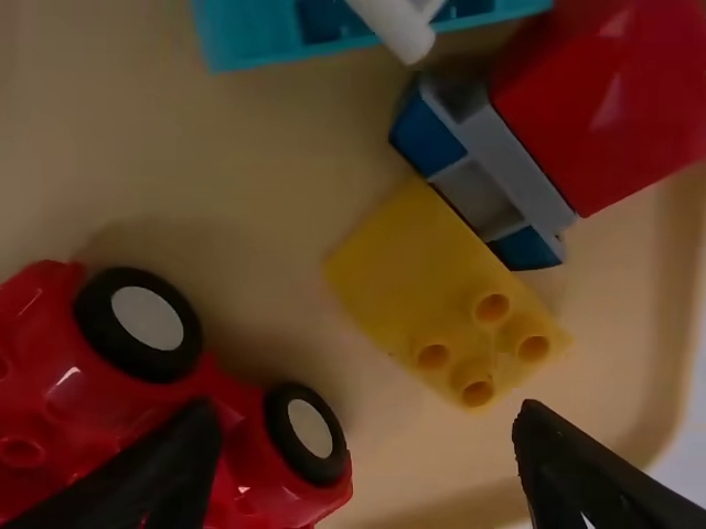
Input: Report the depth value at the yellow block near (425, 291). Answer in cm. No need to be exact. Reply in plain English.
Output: The yellow block near (425, 291) sits 9cm from the camera.
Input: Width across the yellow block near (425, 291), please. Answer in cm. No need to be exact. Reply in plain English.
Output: For the yellow block near (425, 291), the width is 3cm.
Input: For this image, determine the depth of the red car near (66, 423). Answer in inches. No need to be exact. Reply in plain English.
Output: The distance between the lens and the red car near (66, 423) is 3in.
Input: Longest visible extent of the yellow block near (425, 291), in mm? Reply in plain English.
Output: The longest measurement of the yellow block near (425, 291) is around 52mm.
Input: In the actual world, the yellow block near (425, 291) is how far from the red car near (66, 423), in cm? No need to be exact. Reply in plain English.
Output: In the real scene, the yellow block near (425, 291) and the red car near (66, 423) are separated by 7cm, point to point.
